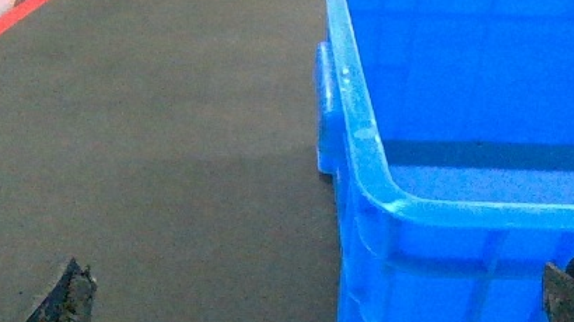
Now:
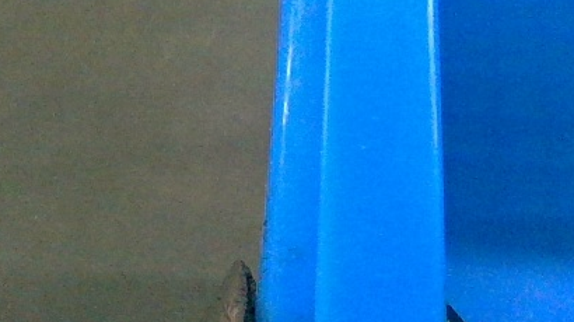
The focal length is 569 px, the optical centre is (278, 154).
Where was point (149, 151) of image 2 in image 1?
[192, 95]
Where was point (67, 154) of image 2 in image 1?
[127, 96]
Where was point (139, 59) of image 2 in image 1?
[179, 50]
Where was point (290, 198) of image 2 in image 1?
moved
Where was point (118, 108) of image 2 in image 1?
[165, 74]
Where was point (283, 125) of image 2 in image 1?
moved
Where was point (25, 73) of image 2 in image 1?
[88, 56]
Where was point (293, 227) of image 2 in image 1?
moved
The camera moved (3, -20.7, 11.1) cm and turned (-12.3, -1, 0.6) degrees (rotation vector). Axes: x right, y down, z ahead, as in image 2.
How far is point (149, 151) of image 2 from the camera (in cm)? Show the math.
Same point in image 1: (192, 95)
Lens distortion: small
With the camera's turn undone = (192, 95) rotated by (12.3, 1, -0.6) degrees = (197, -32)
Parallax in y = -32 - 151 = -183 px
Pixels from centre = -32 - 154 = -186 px
Depth = (focal length * move down - pixels from centre * move ahead) / parallax = (569 * (-20.7) - (-186) * 11.1) / (-183) = (-11778.3 - (-2064.6)) / (-183) = -9713.7 / (-183) = 53.1 cm
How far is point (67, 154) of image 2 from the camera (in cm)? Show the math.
Same point in image 1: (127, 96)
Lens distortion: small
With the camera's turn undone = (127, 96) rotated by (12.3, 1, -0.6) degrees = (130, -30)
Parallax in y = -30 - 154 = -184 px
Pixels from centre = -30 - 154 = -184 px
Depth = (focal length * move down - pixels from centre * move ahead) / parallax = (569 * (-20.7) - (-184) * 11.1) / (-184) = (-11778.3 - (-2042.4)) / (-184) = -9735.9 / (-184) = 52.9 cm
